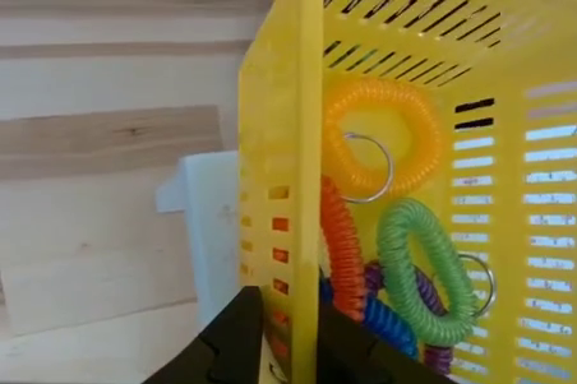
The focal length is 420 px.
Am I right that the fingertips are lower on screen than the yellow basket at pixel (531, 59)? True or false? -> true
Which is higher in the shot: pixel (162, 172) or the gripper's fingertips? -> pixel (162, 172)
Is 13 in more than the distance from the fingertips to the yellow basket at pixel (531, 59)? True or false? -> true
